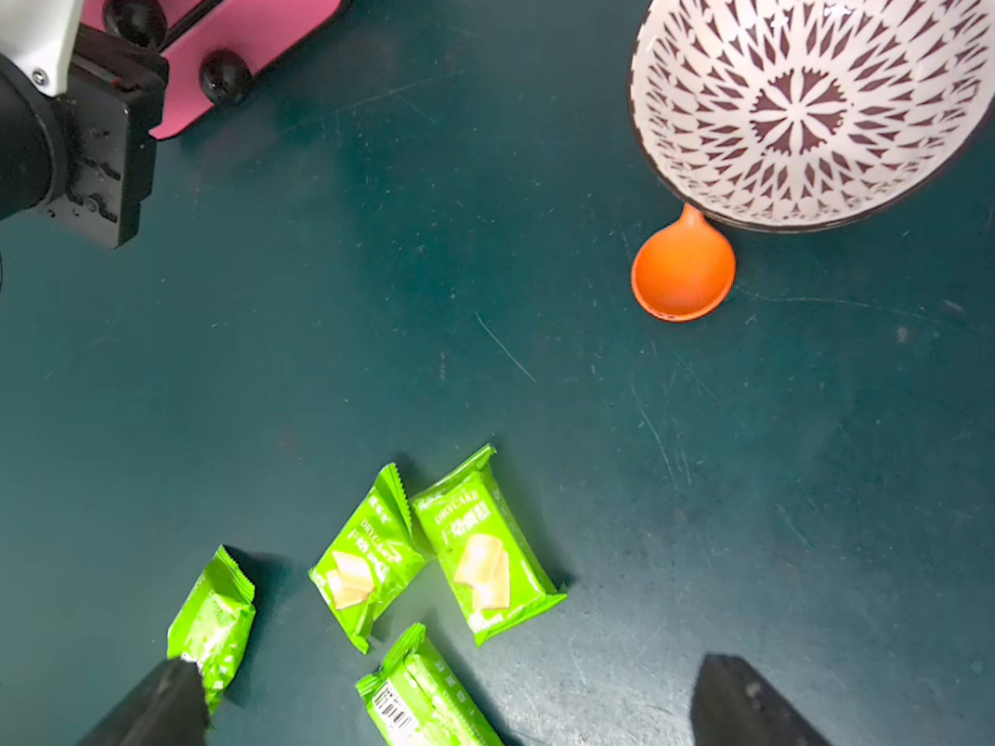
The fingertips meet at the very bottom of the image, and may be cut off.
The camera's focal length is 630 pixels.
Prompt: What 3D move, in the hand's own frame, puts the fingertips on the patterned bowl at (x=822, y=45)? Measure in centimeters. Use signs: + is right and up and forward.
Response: [14.9, 7.8, 20.3]

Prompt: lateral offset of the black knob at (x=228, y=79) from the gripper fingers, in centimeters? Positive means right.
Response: -12.3

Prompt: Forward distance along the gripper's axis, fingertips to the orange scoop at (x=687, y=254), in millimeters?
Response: 204

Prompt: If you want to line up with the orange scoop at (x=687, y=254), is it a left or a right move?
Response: right

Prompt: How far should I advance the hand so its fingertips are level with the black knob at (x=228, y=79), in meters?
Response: 0.334

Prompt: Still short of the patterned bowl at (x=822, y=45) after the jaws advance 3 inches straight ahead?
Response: Yes.

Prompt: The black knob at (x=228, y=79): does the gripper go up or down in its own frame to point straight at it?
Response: up

